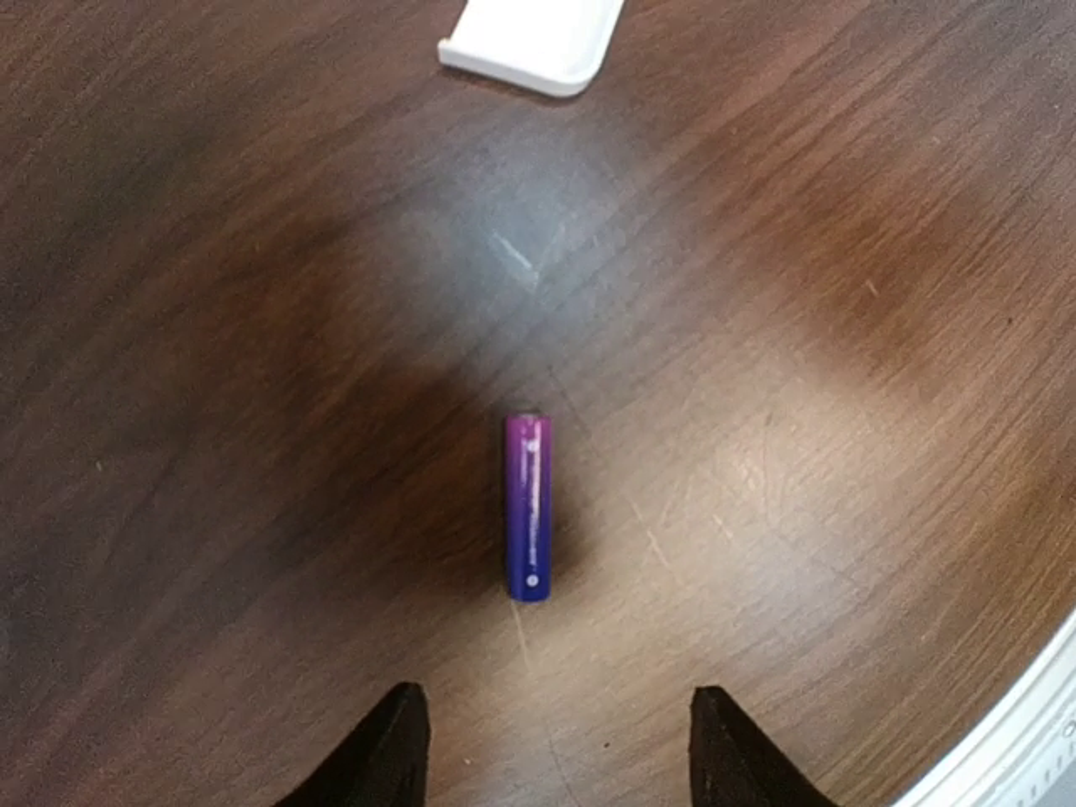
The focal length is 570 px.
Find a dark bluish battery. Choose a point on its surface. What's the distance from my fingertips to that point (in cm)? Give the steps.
Where the fingertips would meet: pixel (558, 714), depth ≈ 9.3 cm
Dark bluish battery: pixel (528, 432), depth ≈ 12.2 cm
Ahead = object depth - fingertip depth = 12.2 - 9.3 = 2.9 cm
Right of the fingertips ≈ -0.6 cm
Down from the fingertips ≈ -5.0 cm
Total distance = √(ahead² + right² + down²) = √(2.9² + (-0.6)² + (-5.0)²) = 5.8 cm
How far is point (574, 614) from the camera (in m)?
0.138
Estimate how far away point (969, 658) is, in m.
0.164
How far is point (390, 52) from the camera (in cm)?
11.5
